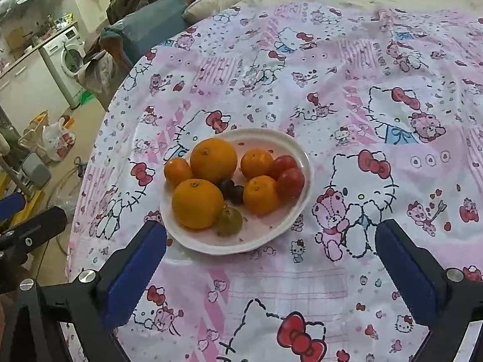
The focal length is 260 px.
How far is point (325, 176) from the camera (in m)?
0.304
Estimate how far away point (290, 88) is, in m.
0.452
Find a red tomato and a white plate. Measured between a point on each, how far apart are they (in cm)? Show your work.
Red tomato: at (284, 163), depth ≈ 30.3 cm
White plate: at (256, 232), depth ≈ 27.5 cm
Difference across the image ≈ 8.2 cm
Depth difference = 30.3 - 27.5 = 2.8 cm
Straight-line distance = √(difference across the image² + depth difference²) = √(8.2² + 2.8²) = 8.7 cm
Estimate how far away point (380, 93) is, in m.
0.390
